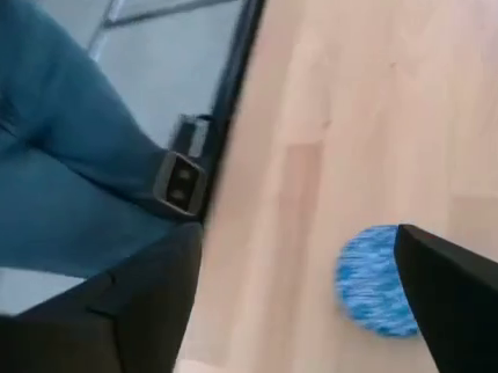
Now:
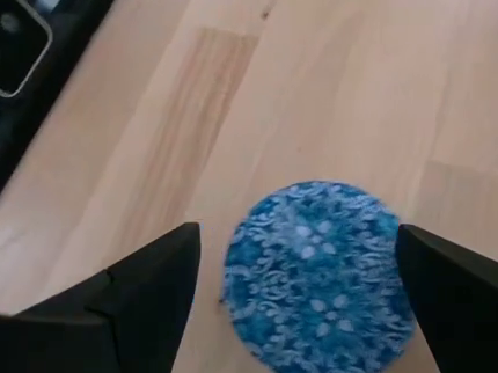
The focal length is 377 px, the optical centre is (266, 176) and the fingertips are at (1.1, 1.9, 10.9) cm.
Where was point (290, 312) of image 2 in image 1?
[376, 300]
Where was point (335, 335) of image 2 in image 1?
[402, 308]
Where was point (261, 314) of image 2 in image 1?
[361, 303]
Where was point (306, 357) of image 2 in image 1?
[390, 321]
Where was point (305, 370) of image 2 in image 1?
[391, 328]
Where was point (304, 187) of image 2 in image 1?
[370, 230]
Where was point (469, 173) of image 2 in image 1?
[478, 198]
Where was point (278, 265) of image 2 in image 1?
[363, 276]
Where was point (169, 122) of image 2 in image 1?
[282, 209]
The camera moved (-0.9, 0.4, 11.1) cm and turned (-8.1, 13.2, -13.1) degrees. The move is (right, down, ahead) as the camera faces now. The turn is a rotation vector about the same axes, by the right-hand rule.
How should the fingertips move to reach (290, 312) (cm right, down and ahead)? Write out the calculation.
In image 1: (376, 300)
Lens distortion: small
Without the rotation = (376, 300) rotated by (8.1, -13.2, 13.1) degrees = (262, 251)
Shift in y = 251 - 312 = -61 px
Pixels from centre = 251 - 176 = 75 px
Depth = (focal length × move down - pixels from centre × move ahead) / shift = (377 × 0.4 - 75 × 11.1) / (-61) = (150.8 - 832.5) / (-61) = -681.7 / (-61) = 11.2 cm
Right of the camera = (x - centre x) × depth / focal length = (290 - 266) × 11.2 / 377 = 0.7 cm
Down from the camera = (y - centre y) × depth / focal length = (312 - 176) × 11.2 / 377 = 4.0 cm
From the fingertips = (right, down, depth) - fingertips = (0.7, 4.0, 11.2) - (1.1, 1.9, 10.9) = (-0.4, 2.1, 0.3) cm
Is that point where the fingertips would close? no
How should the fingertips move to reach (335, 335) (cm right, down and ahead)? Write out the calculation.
In image 1: (402, 308)
Lens distortion: small
Without the rotation = (402, 308) rotated by (8.1, -13.2, 13.1) degrees = (283, 262)
Shift in y = 262 - 335 = -73 px
Pixels from centre = 262 - 176 = 86 px
Depth = (focal length × move down - pixels from centre × move ahead) / shift = (377 × 0.4 - 86 × 11.1) / (-73) = (150.8 - 954.6) / (-73) = -803.8 / (-73) = 11.0 cm
Right of the camera = (x - centre x) × depth / focal length = (335 - 266) × 11.0 / 377 = 2.0 cm
Down from the camera = (y - centre y) × depth / focal length = (335 - 176) × 11.0 / 377 = 4.6 cm
From the fingertips = (right, down, depth) - fingertips = (2.0, 4.6, 11.0) - (1.1, 1.9, 10.9) = (0.9, 2.7, 0.1) cm
Is that point where the fingertips would close? no
